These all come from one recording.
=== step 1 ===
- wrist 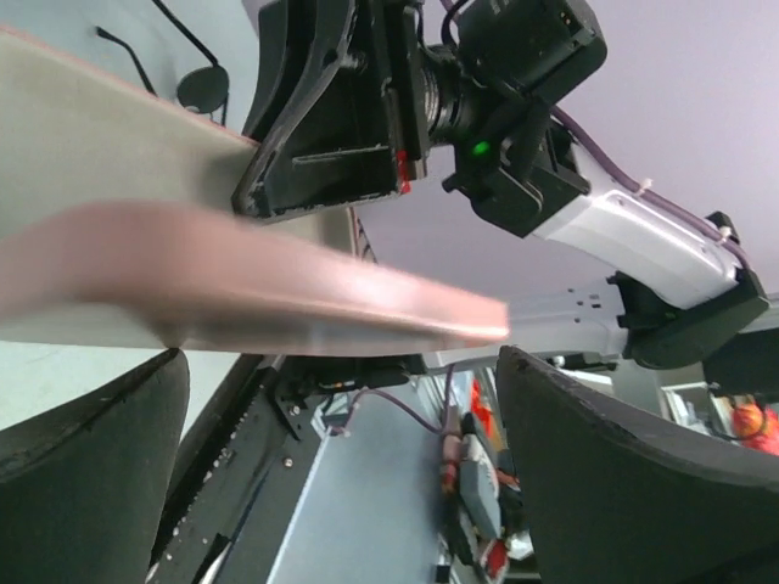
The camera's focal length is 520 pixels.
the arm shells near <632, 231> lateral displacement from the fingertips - Right by 0.21 metres
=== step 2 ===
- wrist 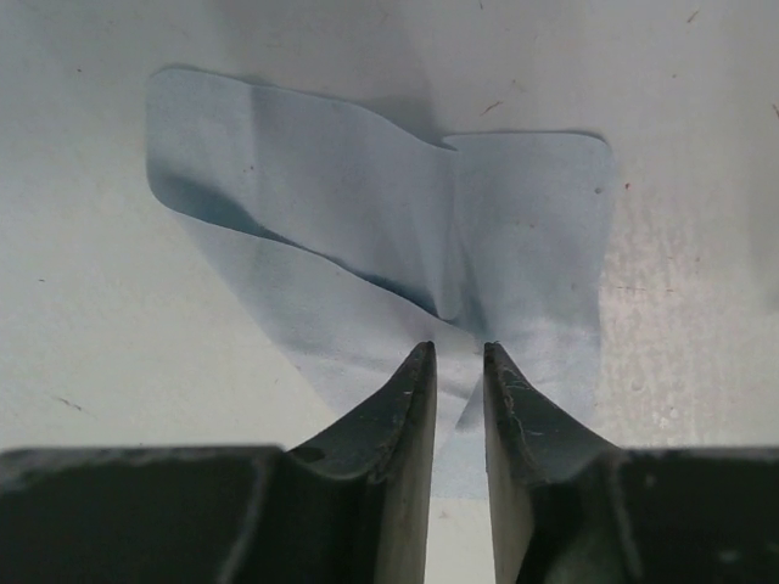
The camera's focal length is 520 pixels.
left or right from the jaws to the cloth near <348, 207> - Left
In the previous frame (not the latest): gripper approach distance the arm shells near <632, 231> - 0.19 metres
